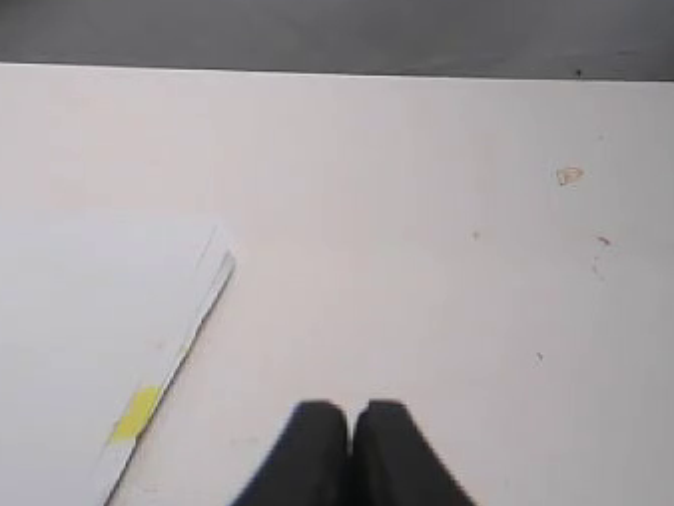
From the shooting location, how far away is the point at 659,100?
623 millimetres

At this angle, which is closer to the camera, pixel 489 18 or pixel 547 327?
pixel 547 327

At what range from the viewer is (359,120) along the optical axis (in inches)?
24.01

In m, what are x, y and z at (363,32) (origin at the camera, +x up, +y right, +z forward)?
(0.211, 0.026, 0.939)

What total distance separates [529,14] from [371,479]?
34.18 inches

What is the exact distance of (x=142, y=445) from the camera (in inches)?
14.71

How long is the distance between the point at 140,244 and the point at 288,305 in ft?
0.30

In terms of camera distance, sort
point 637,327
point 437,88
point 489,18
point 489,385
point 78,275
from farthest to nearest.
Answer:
point 489,18
point 437,88
point 78,275
point 637,327
point 489,385

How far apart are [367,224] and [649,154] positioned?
0.584 feet

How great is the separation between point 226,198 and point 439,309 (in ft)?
0.49

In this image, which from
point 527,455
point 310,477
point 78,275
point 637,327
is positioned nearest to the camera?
point 310,477

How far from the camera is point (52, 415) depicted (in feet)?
1.27

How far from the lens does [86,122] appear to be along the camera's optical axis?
0.61 metres

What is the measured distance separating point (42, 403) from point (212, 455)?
2.99 inches

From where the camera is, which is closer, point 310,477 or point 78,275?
point 310,477

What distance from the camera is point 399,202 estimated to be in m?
0.53

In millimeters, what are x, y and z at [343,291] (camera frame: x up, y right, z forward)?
(-18, 3, 456)

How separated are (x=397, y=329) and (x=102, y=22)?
63.8 centimetres

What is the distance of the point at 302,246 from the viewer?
19.25 inches

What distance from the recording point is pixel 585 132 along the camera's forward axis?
58.8 cm

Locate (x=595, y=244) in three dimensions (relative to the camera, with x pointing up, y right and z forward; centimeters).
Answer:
(0.4, 12.7, 48.6)

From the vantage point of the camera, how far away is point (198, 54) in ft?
3.18

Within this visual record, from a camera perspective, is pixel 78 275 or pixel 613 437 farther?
pixel 78 275
